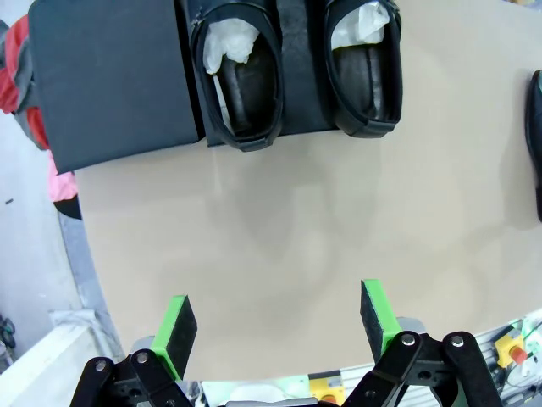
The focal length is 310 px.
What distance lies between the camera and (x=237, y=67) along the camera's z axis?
27.7 cm

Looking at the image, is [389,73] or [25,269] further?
[25,269]

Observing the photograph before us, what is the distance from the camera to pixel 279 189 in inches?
16.05

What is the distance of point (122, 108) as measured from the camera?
321mm

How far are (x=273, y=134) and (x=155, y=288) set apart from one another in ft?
1.04

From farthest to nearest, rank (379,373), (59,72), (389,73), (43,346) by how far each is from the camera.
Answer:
(43,346)
(59,72)
(389,73)
(379,373)

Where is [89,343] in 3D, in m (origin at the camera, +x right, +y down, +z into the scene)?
(-1.050, 0.771, 1.418)

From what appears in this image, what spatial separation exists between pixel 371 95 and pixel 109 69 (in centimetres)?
29.7

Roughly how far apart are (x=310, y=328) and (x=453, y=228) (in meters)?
0.27

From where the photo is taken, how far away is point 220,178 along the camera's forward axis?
40.7 cm

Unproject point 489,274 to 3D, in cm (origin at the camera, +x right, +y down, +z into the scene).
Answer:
(36.7, 11.1, 42.3)

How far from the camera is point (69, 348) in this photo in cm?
123.8

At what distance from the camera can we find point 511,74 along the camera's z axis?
1.189 ft

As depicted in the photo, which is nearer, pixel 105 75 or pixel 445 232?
pixel 105 75

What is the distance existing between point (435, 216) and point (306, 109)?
0.25 metres

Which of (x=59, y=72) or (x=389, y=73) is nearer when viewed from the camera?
(x=389, y=73)

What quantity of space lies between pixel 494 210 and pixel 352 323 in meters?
0.29

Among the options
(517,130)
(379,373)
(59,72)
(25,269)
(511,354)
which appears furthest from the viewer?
(25,269)

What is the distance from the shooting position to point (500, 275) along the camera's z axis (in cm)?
42.3

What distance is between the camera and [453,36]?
0.36 meters

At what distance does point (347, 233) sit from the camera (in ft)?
1.37

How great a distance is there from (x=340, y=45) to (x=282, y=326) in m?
0.39

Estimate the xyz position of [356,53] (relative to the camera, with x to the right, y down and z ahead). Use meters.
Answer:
(0.084, -0.154, 0.272)
